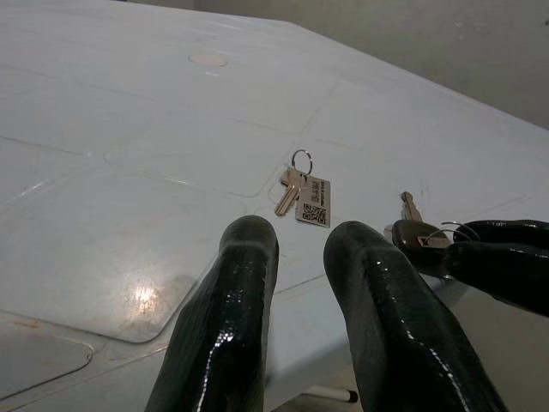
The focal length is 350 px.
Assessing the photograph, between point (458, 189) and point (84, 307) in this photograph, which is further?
point (458, 189)

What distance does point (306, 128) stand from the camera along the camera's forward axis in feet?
1.035

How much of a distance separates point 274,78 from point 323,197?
0.829 feet

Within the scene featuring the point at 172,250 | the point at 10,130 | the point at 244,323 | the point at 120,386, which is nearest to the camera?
the point at 244,323

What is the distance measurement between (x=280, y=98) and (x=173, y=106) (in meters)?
0.120

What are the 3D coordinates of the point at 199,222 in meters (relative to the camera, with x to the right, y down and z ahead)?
(-0.042, 0.009, 0.185)

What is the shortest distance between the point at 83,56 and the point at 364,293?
16.19 inches

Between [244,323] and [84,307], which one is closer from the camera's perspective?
[244,323]

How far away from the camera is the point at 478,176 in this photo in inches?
11.84

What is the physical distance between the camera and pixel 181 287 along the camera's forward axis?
150 millimetres

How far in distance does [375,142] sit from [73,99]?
26.0 centimetres

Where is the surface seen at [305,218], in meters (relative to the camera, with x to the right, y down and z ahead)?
(0.016, 0.008, 0.206)

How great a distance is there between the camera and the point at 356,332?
7.7 centimetres

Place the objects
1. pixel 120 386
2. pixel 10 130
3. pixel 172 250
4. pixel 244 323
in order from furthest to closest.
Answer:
pixel 10 130
pixel 172 250
pixel 120 386
pixel 244 323

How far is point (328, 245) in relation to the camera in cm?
10.1

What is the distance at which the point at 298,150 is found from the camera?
0.894ft

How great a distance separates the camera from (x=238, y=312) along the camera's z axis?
0.061 metres

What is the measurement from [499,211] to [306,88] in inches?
9.89

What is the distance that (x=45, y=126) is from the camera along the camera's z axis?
9.18 inches

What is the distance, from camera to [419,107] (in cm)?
43.7

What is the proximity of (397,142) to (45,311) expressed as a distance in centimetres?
30.0

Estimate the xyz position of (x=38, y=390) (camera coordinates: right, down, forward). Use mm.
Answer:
(-76, 58, 107)

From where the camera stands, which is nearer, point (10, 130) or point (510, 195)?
point (10, 130)
